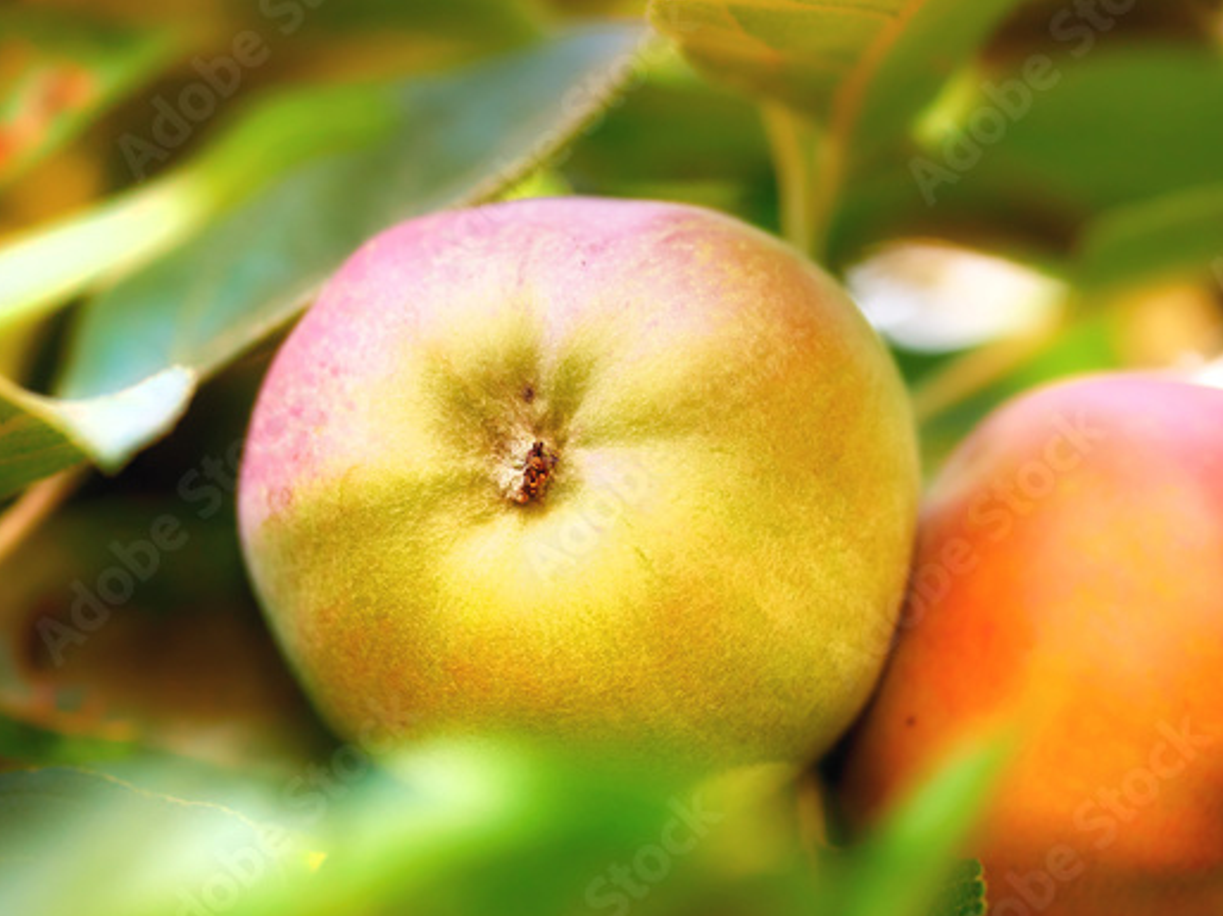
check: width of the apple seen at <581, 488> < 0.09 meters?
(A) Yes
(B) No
A
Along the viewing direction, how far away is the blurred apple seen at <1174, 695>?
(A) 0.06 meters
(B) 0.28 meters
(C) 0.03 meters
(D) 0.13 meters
B
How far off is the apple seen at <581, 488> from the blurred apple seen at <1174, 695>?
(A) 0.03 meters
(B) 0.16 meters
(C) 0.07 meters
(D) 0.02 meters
C
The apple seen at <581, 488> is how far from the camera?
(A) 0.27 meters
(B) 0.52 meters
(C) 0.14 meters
A
